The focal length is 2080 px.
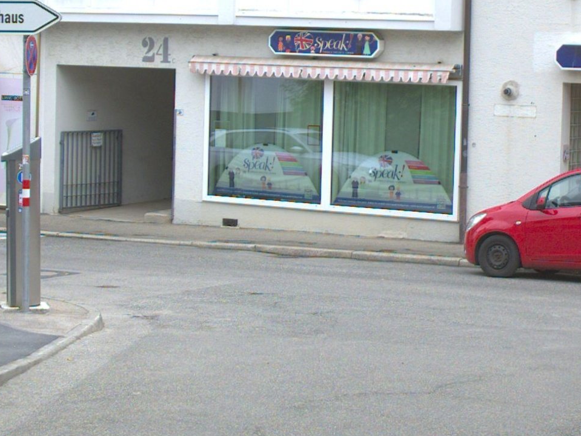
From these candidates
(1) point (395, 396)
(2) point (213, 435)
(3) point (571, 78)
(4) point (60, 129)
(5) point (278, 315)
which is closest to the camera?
(2) point (213, 435)

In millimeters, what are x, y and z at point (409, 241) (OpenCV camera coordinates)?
(1874, 357, 32775)

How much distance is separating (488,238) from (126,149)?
11.2 meters

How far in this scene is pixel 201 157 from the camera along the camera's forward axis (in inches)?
1371

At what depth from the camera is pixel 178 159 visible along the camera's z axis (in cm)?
3905

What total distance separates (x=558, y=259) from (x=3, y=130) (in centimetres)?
1305

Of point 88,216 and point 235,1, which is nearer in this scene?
point 235,1

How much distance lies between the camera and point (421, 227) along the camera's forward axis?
32.7m

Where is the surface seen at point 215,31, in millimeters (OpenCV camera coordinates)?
(-1243, -3070, 34489)

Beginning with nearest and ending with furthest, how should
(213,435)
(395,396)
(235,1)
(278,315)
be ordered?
(213,435) < (395,396) < (278,315) < (235,1)

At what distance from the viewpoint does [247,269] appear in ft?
94.3

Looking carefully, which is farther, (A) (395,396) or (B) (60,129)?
(B) (60,129)

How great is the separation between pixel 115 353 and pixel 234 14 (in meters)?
16.1

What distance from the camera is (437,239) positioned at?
32489mm

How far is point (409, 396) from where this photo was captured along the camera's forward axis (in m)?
15.8

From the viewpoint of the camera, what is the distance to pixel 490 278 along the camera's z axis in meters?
28.2

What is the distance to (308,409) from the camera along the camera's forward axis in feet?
47.6

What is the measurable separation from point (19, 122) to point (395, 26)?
7.97 meters

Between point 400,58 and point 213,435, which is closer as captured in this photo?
point 213,435

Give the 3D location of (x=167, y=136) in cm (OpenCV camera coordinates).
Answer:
(-229, -152, 3865)

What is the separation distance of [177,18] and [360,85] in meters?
3.53

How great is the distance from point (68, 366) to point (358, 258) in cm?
1424

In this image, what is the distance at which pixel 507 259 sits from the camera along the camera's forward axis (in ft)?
91.4
